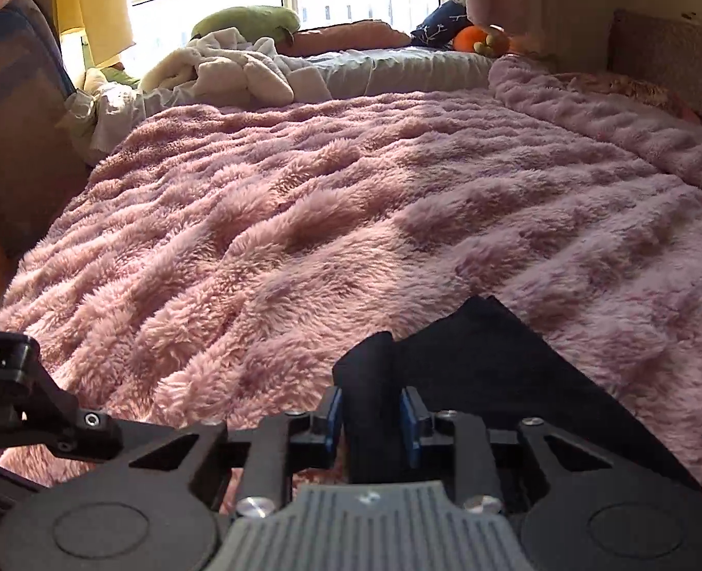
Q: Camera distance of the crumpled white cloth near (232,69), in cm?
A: 81.1 cm
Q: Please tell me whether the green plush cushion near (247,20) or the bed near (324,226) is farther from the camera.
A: the green plush cushion
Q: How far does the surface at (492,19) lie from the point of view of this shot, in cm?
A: 111.0 cm
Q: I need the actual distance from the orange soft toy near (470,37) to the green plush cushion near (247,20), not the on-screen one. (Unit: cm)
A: 80.9 cm
